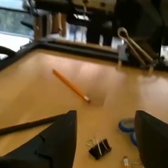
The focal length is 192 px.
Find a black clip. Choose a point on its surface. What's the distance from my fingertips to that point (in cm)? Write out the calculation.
Where the fingertips would meet: pixel (104, 120), depth ≈ 11.0 cm
Black clip: pixel (99, 148), depth ≈ 29.6 cm
Ahead = object depth − fingertip depth = 29.6 − 11.0 = 18.6 cm
Right of the fingertips ≈ 0.9 cm
Down from the fingertips ≈ 7.7 cm
Total distance = √(ahead² + right² + down²) = √(18.6² + 0.9² + 7.7²) = 20.2 cm
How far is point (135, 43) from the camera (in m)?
0.188
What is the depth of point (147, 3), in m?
0.188
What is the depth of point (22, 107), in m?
0.383
